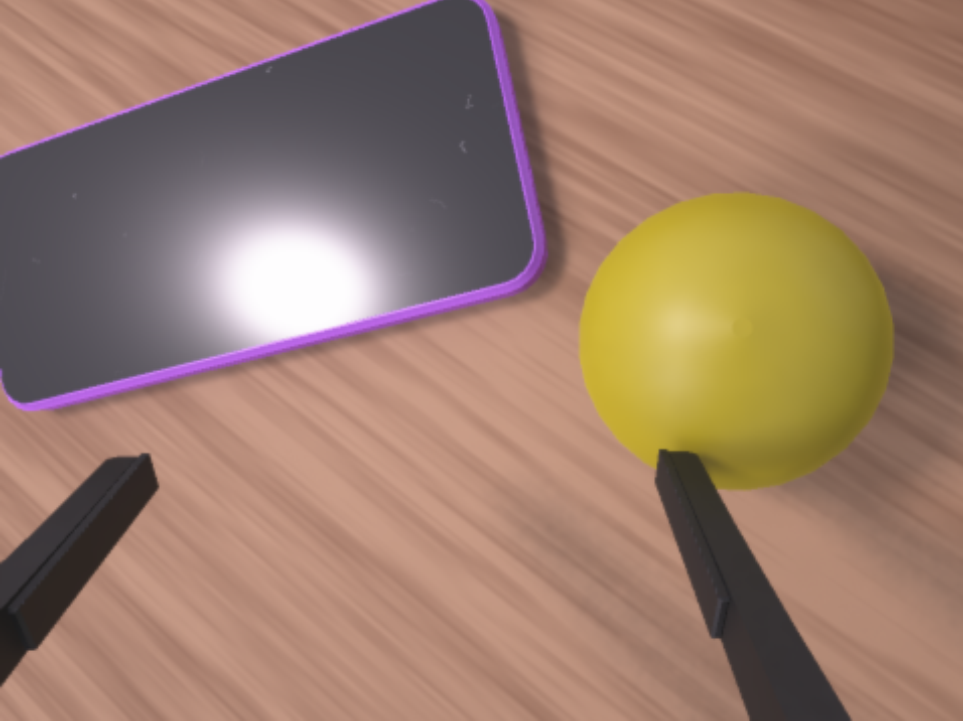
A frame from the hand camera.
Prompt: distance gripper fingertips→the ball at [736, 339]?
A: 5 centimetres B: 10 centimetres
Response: A: 5 centimetres

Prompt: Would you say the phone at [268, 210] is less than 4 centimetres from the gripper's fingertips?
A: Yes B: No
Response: B: No

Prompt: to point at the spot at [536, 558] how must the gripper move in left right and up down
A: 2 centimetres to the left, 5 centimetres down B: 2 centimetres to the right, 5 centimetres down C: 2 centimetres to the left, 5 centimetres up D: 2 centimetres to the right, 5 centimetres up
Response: B: 2 centimetres to the right, 5 centimetres down

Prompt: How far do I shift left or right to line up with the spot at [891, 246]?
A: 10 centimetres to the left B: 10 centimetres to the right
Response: B: 10 centimetres to the right

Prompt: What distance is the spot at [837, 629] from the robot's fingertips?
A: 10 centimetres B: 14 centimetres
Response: A: 10 centimetres

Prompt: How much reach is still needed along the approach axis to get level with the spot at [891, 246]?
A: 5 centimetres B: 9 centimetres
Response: A: 5 centimetres

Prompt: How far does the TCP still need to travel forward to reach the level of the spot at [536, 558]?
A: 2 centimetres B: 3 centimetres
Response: B: 3 centimetres

